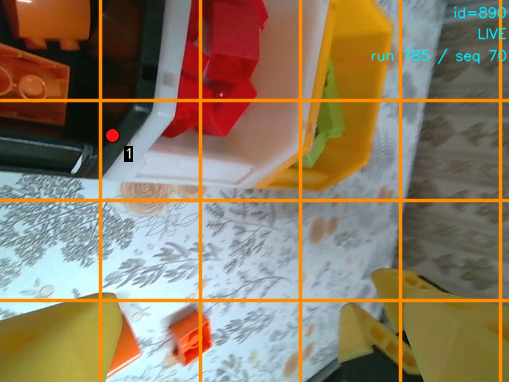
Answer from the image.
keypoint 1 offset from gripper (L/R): 0.070 m to the left
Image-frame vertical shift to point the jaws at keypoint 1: up
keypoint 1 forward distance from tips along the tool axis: 0.073 m
